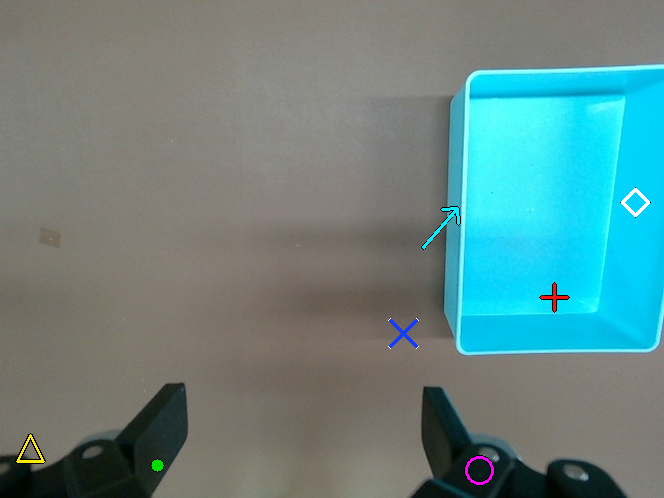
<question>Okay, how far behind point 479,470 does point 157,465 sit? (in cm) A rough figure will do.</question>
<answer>Approximately 3 cm</answer>
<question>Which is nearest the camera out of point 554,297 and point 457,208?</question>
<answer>Point 457,208</answer>
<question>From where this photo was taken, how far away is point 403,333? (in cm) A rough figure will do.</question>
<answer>Approximately 58 cm</answer>
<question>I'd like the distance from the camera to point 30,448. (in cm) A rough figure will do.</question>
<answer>Approximately 63 cm</answer>
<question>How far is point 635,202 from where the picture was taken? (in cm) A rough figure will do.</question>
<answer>Approximately 50 cm</answer>
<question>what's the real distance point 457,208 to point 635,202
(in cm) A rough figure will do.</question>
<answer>Approximately 24 cm</answer>
